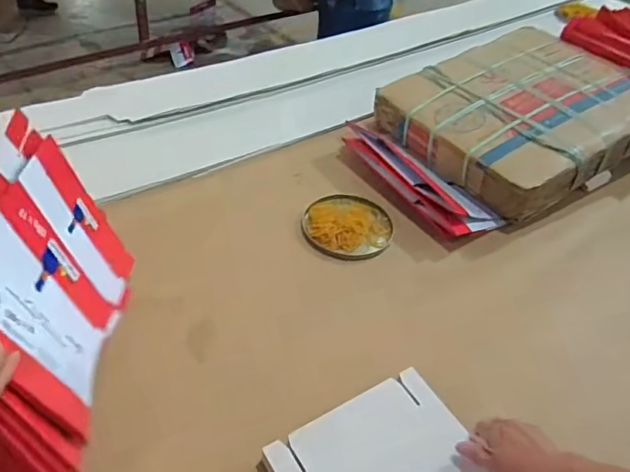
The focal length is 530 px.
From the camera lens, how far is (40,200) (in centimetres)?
64.1

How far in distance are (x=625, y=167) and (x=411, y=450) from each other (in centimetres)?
103.0

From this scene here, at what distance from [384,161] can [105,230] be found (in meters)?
0.57

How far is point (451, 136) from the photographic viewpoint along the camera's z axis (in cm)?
110.4

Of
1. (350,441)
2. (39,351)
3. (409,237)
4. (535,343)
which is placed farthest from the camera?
(535,343)

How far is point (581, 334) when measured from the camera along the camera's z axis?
1.11 m

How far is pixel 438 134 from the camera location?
3.680 feet

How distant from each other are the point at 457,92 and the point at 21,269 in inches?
37.67

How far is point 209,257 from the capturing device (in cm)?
91.9

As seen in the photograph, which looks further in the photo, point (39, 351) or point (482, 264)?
point (482, 264)

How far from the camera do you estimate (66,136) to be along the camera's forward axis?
1.11 metres

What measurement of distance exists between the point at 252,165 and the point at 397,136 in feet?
1.21

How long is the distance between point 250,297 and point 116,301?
23.9 cm

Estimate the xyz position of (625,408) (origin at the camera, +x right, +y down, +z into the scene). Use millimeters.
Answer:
(624, 346, 1063)

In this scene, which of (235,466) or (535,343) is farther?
(535,343)

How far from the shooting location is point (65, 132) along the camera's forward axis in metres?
1.11

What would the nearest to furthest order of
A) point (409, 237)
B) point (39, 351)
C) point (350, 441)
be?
point (39, 351)
point (350, 441)
point (409, 237)

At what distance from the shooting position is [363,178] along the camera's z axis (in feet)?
3.81

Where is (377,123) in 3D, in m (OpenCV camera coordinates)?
(0.153, -0.272, 1.284)

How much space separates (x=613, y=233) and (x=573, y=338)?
24.0cm

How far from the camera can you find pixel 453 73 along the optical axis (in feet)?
4.22

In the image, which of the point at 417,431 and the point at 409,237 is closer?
the point at 417,431

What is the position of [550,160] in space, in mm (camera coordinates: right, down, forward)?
(445, -144, 1002)
